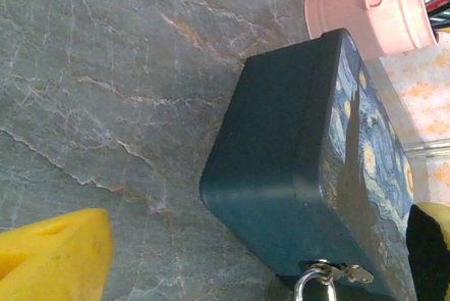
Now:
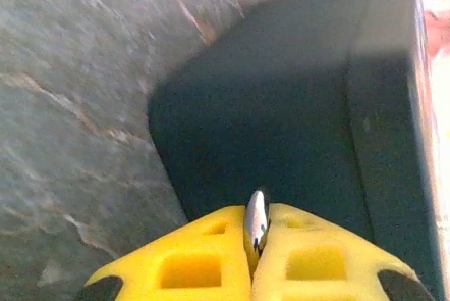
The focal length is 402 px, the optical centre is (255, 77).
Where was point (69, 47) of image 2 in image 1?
[102, 57]
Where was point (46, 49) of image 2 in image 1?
[92, 61]
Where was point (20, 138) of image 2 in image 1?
[89, 106]
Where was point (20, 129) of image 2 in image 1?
[88, 101]
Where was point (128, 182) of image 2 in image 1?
[147, 123]
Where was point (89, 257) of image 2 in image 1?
[133, 161]
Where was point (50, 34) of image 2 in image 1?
[92, 53]
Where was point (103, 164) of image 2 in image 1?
[131, 115]
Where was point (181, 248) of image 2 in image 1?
on the gripper
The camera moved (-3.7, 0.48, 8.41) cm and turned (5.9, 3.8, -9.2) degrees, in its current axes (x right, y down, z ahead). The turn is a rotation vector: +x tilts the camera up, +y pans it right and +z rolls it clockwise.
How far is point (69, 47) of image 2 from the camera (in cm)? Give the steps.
Match in image 1: (102, 57)
Lens distortion: small
Without the rotation = (102, 57) rotated by (-5.9, -3.8, 9.2) degrees = (73, 71)
Disparity in y = 71 − 47 = 24 px
Pixels from centre = 71 − 77 = -6 px
Depth = (focal length × move down − pixels from centre × move ahead) / disparity = (402 × 0.48 − (-6) × 8.41) / 24 = (192.96 − (-50.46)) / 24 = 243.42 / 24 = 10.1 cm
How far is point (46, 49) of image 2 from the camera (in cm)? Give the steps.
Match in image 1: (92, 61)
Lens distortion: small
Without the rotation = (92, 61) rotated by (-5.9, -3.8, 9.2) degrees = (62, 74)
Disparity in y = 74 − 49 = 25 px
Pixels from centre = 74 − 77 = -3 px
Depth = (focal length × move down − pixels from centre × move ahead) / disparity = (402 × 0.48 − (-3) × 8.41) / 25 = (192.96 − (-25.23)) / 25 = 218.19 / 25 = 8.7 cm
